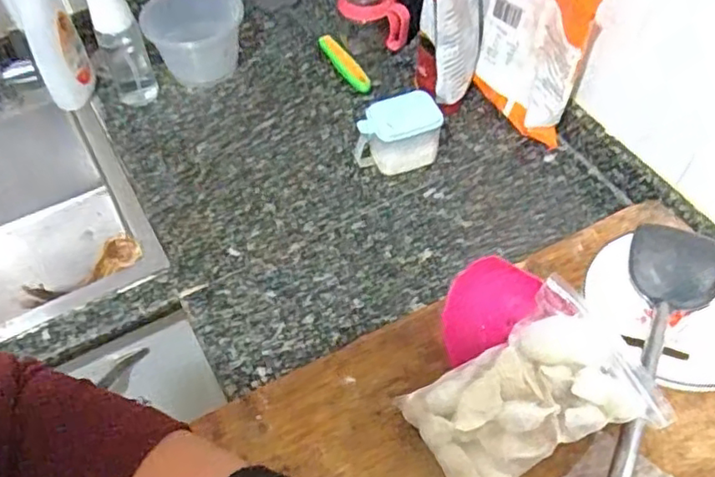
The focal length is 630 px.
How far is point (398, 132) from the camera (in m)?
0.772
